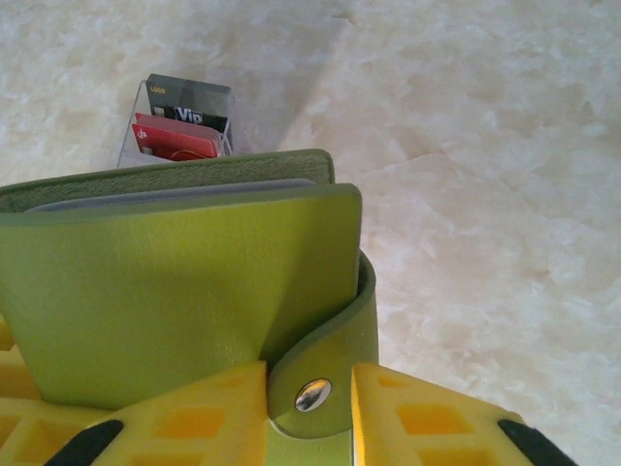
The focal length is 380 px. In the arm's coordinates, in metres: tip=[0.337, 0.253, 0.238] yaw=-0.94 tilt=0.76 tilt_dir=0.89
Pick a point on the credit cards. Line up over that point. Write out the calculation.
Credit cards: at (179, 141)
Spot straight below the gripper: (313, 381)
Offset right in the picture ≈ -0.156 m
Offset up in the picture ≈ 0.180 m
Picture right, in the arm's axes = (cos(yaw), sin(yaw)) = (cos(-0.94), sin(-0.94)) = (0.590, -0.808)
Picture up, in the arm's axes = (-sin(yaw), cos(yaw)) = (0.808, 0.590)
Move = offset right × picture right + offset up × picture up = -0.156 × (0.590, -0.808) + 0.180 × (0.808, 0.590) = (0.053, 0.232) m
New position = tip + move = (0.337, 0.253) + (0.053, 0.232) = (0.390, 0.485) m
Length of the move = √(0.053² + 0.232²) = 0.238 m
Lined up before moving (within 0.02 m)? 0.238 ≥ 0.02, so no
